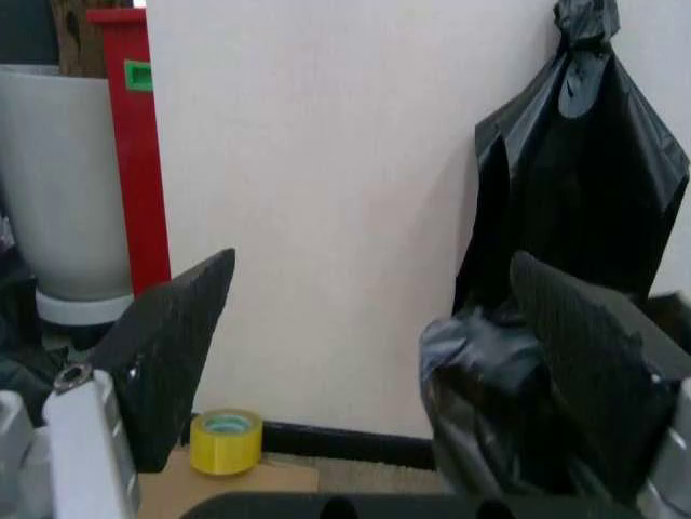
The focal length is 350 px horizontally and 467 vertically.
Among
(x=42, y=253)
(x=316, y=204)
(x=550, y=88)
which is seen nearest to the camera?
(x=550, y=88)

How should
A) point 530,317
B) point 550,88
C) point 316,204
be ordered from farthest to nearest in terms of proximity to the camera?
point 316,204
point 550,88
point 530,317

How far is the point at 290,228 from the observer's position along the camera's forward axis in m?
0.589

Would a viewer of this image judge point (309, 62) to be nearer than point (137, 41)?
Yes

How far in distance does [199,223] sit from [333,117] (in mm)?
269

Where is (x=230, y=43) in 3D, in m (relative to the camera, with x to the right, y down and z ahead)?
(-0.169, -0.244, 0.524)

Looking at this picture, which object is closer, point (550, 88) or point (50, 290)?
point (550, 88)

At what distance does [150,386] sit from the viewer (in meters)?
0.079

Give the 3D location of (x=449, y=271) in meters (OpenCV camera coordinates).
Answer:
(0.176, 0.013, 0.581)

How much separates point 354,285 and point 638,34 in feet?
1.563

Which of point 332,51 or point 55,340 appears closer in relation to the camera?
point 332,51

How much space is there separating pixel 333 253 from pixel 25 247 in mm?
773

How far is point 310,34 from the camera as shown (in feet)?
1.668

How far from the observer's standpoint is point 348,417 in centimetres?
68.5

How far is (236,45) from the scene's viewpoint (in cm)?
52.3

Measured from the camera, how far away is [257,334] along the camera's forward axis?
0.651 metres

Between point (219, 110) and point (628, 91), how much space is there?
0.570 meters

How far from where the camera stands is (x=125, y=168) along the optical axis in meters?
0.789

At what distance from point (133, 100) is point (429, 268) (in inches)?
25.71

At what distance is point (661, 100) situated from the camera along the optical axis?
1.585 ft

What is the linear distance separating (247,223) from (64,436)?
1.804 ft

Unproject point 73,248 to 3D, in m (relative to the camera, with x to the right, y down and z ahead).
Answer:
(-0.653, -0.024, 0.842)

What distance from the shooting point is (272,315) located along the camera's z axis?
637 mm
